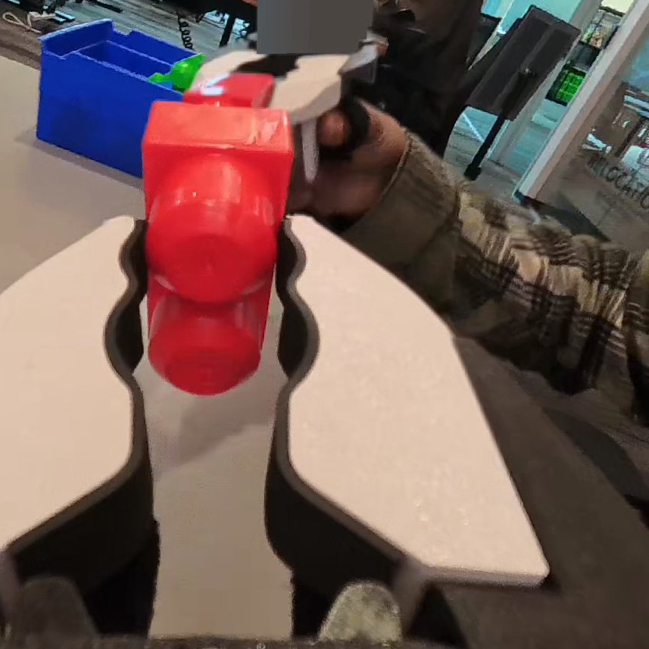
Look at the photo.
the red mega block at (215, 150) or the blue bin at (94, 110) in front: The red mega block.
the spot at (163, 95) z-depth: 54.4 cm.
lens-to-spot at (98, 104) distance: 55.5 cm.
